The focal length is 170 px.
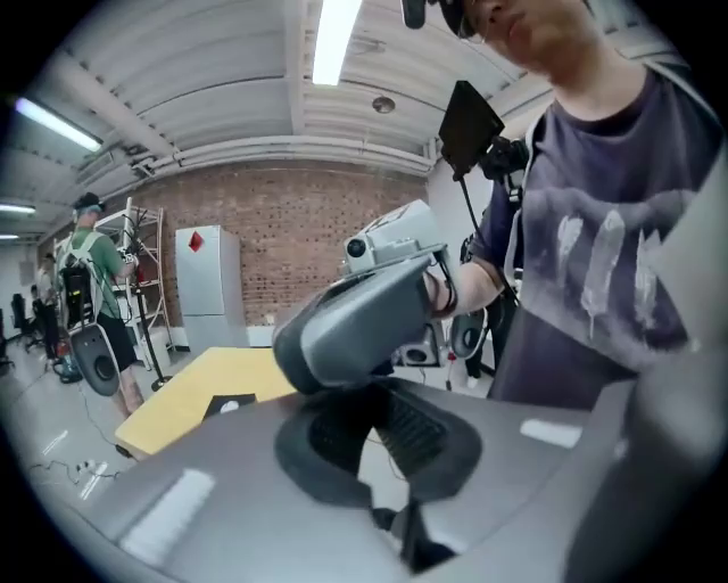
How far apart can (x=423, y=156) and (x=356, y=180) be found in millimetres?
1050

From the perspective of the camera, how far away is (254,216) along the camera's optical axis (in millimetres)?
1808

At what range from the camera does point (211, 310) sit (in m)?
1.313

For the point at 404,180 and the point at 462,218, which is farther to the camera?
the point at 404,180

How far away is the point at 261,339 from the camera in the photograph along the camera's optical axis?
2.023m

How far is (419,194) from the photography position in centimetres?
238.7

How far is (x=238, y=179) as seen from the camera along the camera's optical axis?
1657 millimetres

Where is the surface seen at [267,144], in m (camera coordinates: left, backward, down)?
(1.138, -1.423, -1.661)

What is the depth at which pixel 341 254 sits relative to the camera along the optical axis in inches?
86.44

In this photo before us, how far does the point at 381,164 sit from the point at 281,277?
2.009 meters

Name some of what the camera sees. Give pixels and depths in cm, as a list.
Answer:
- box (233,404): 29.0 cm

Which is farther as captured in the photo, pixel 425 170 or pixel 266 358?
pixel 425 170

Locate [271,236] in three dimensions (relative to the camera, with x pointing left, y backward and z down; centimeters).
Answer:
(120.4, -191.2, -67.5)

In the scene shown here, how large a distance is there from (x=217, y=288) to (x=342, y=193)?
6.026 ft

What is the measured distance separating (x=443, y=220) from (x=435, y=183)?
0.616 meters

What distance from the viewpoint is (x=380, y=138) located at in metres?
1.887

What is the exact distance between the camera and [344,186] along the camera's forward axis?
81.43 inches
